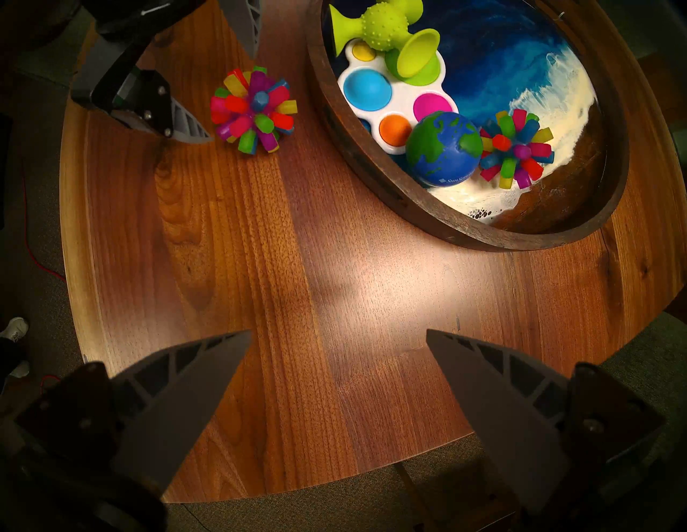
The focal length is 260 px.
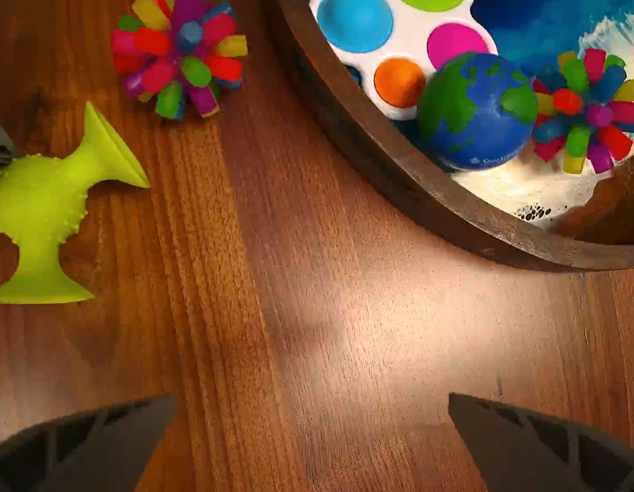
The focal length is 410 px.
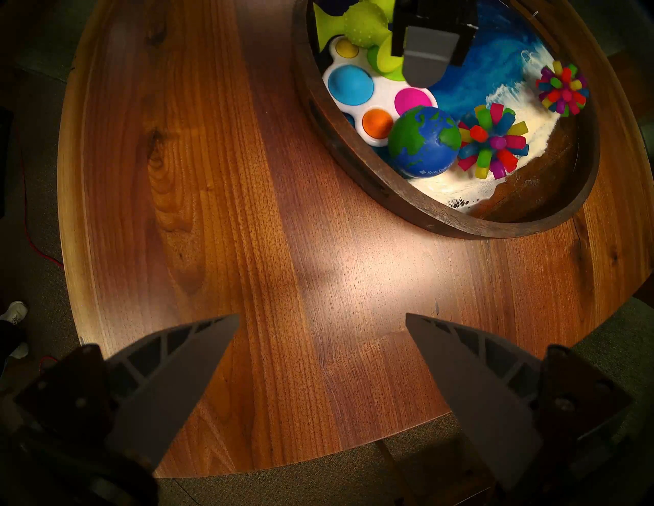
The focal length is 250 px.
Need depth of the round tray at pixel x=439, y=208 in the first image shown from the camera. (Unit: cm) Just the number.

21.6

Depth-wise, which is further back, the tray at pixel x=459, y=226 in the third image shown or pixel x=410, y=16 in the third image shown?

tray at pixel x=459, y=226 in the third image shown

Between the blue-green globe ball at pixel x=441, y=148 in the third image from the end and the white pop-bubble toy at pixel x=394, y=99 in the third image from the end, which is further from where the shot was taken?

white pop-bubble toy

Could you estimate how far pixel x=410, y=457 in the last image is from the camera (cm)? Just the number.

106.6

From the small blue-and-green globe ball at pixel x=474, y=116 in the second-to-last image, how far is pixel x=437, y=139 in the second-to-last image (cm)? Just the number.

2.3

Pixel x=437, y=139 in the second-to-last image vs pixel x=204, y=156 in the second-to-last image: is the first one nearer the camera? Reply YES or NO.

YES.

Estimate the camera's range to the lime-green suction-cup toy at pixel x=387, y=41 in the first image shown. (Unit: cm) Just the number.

21.3

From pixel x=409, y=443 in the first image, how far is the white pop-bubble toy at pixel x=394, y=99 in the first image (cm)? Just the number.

35.8

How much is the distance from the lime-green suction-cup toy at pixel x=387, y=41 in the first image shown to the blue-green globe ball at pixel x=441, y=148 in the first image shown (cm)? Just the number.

12.4

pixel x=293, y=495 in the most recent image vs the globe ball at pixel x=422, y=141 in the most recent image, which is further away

pixel x=293, y=495 in the most recent image

